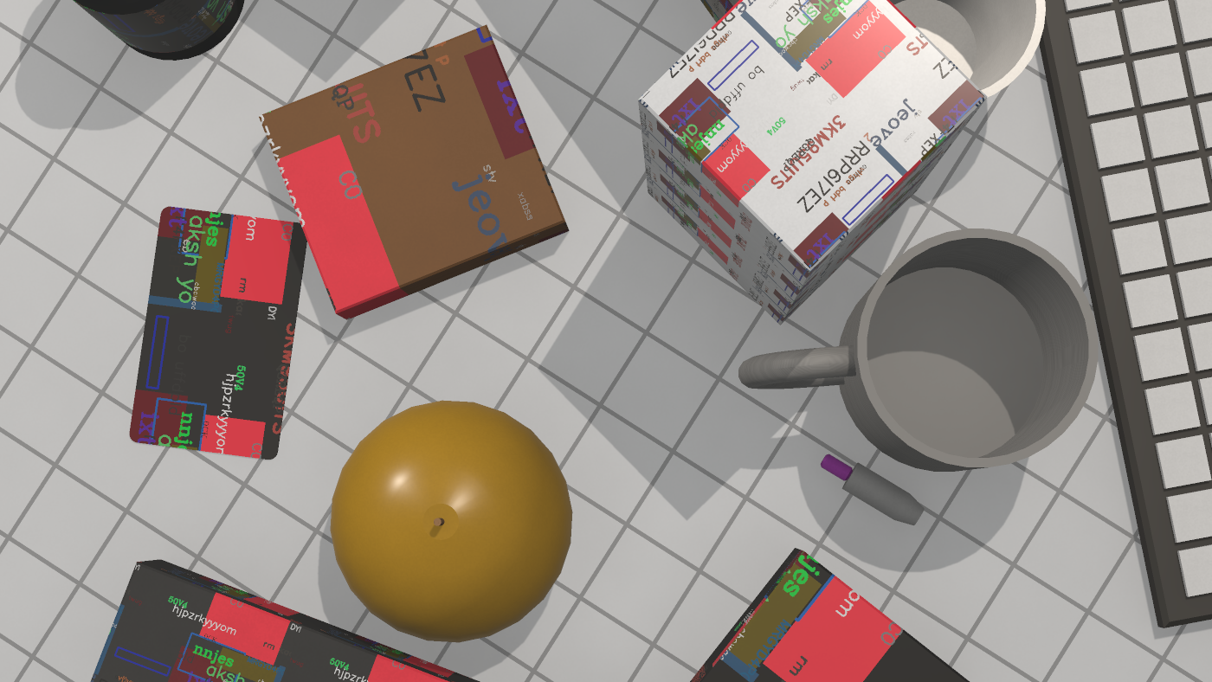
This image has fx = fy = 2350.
Work out how far the plug at (875, 491) is from the camera's viewpoint. Use millimetres.
Answer: 824
Work out how far the box at (413, 173) is from the camera's viewpoint. Use millimetres.
Answer: 819
Work out how far the mug at (957, 354) is from the camera's viewpoint. Use millimetres.
Answer: 834
Work out how far the spot at pixel (1117, 592) is from the camera's viewpoint. Use millimetres.
Answer: 830
